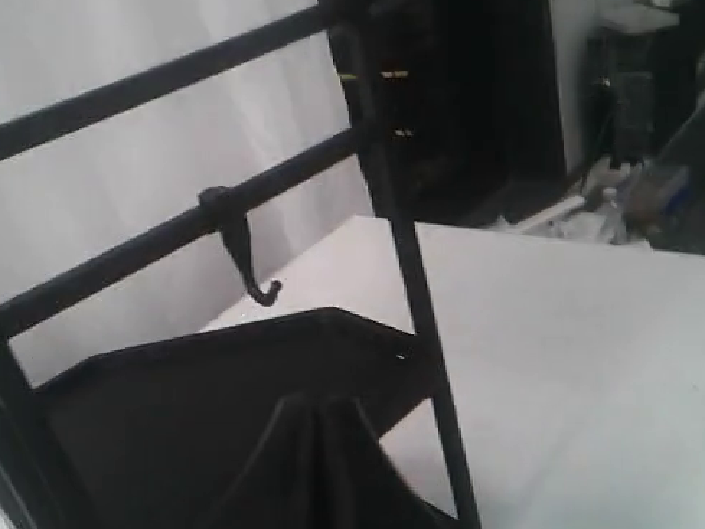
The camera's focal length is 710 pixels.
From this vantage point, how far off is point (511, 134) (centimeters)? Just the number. 303.5
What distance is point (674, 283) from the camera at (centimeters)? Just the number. 76.9
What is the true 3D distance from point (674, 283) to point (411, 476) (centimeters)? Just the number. 36.8
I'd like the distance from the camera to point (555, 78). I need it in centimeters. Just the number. 276.7
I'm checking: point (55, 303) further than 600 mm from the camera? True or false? false
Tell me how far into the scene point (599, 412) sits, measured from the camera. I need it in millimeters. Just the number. 615
